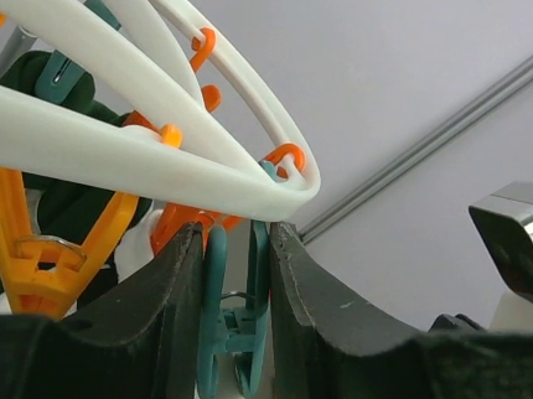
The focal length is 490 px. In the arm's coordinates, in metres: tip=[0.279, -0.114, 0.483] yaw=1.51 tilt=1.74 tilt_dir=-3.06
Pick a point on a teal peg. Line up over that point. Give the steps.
Teal peg: pixel (228, 338)
Going straight down, the gripper lands at: (234, 234)
Offset right in the image ≈ 0.011 m
Offset up in the image ≈ -0.024 m
Image right, in the arm's axes = (cos(yaw), sin(yaw)) = (cos(1.51), sin(1.51)) = (0.061, 0.998)
Image up, in the arm's axes = (-sin(yaw), cos(yaw)) = (-0.998, 0.061)
Move = offset right × image right + offset up × image up = 0.011 × (0.061, 0.998) + (-0.024) × (-0.998, 0.061) = (0.025, 0.010) m
New position = tip + move = (0.279, -0.114) + (0.025, 0.010) = (0.304, -0.104) m
Distance to move = √(0.025² + 0.010²) = 0.027 m
Lined up already (within 0.02 m)? 0.027 ≥ 0.02, so no
